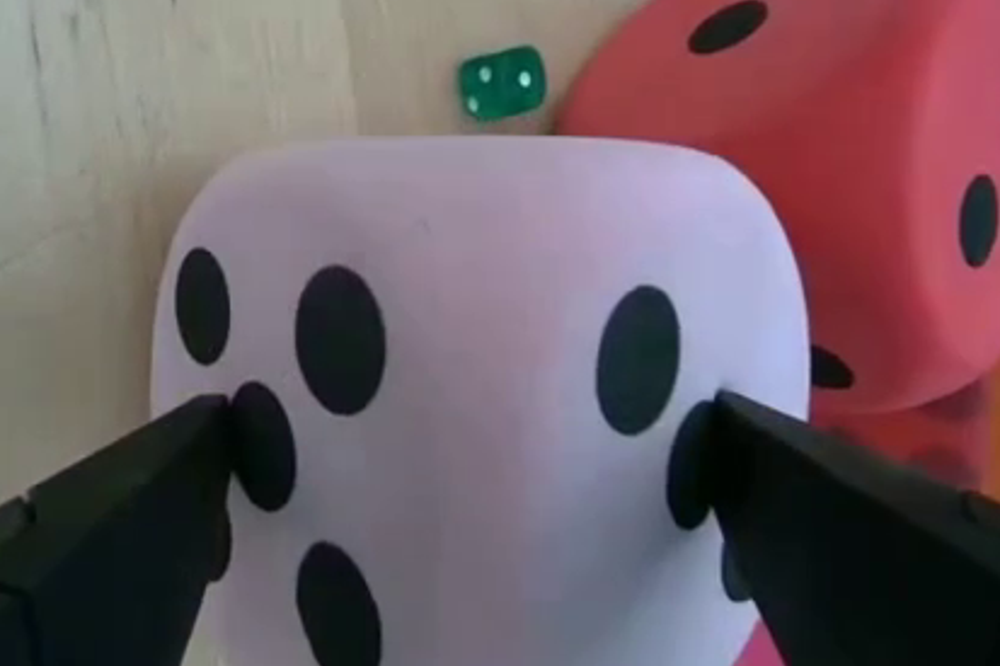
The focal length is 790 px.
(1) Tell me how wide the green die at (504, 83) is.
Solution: ~0.013 metres.
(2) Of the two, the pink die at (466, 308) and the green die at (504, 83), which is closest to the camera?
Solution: The pink die.
